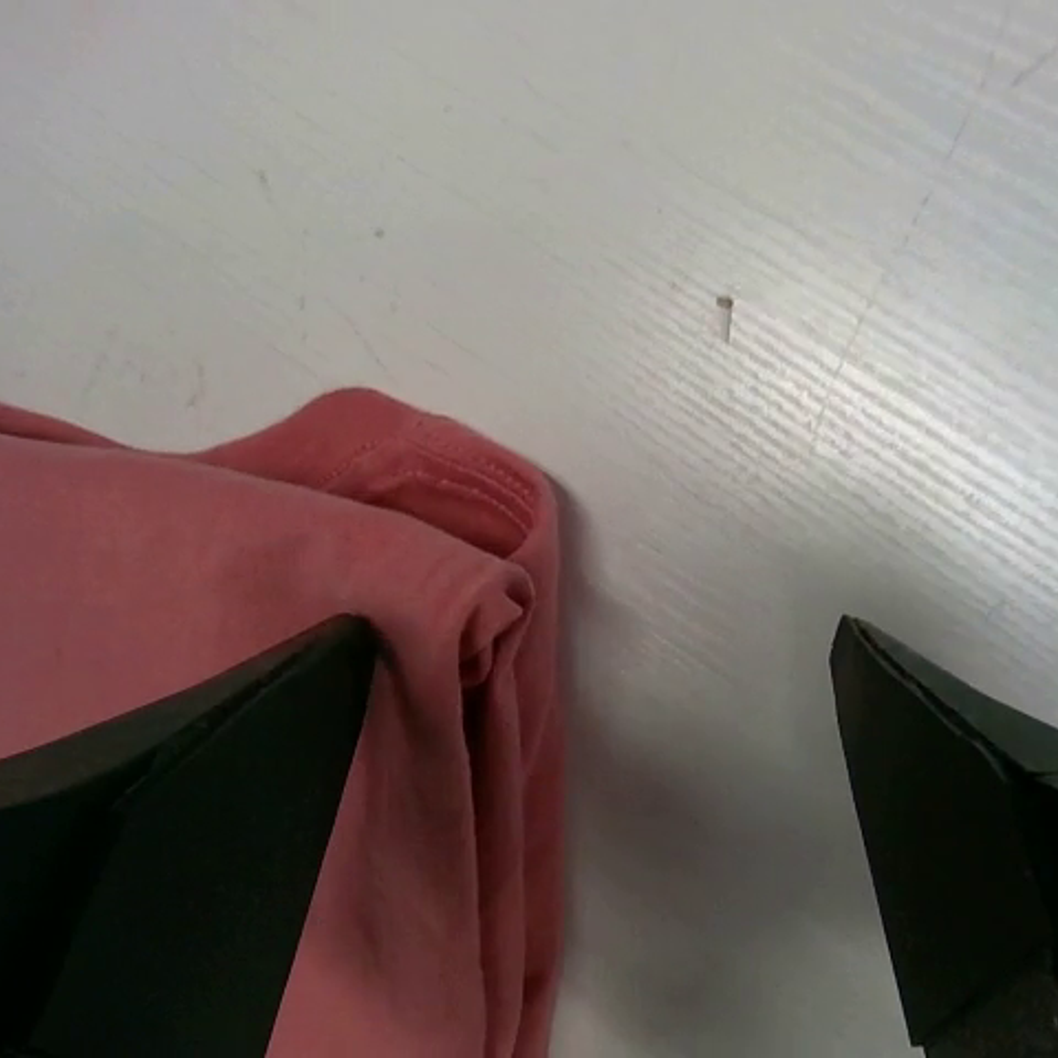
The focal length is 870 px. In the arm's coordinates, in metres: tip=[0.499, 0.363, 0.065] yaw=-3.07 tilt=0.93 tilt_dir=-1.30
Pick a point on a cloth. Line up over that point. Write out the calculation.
Cloth: pixel (102, 574)
Spot straight below the gripper: (656, 620)
Error right in the picture ≈ -0.100 m
Error up in the picture ≈ 0.009 m
Picture right, in the arm's axes = (cos(yaw), sin(yaw)) = (cos(-3.07), sin(-3.07)) = (-0.997, -0.072)
Picture up, in the arm's axes = (-sin(yaw), cos(yaw)) = (0.072, -0.997)
Move = error right · picture right + error up · picture up = -0.100 · (-0.997, -0.072) + 0.009 · (0.072, -0.997) = (0.100, -0.002) m
Target = tip + move = (0.499, 0.363) + (0.100, -0.002) = (0.599, 0.361) m
Distance to move = √(0.100² + (-0.002)²) = 0.100 m
Lined up before the move (within 0.02 m)? 0.100 ≥ 0.02, so no
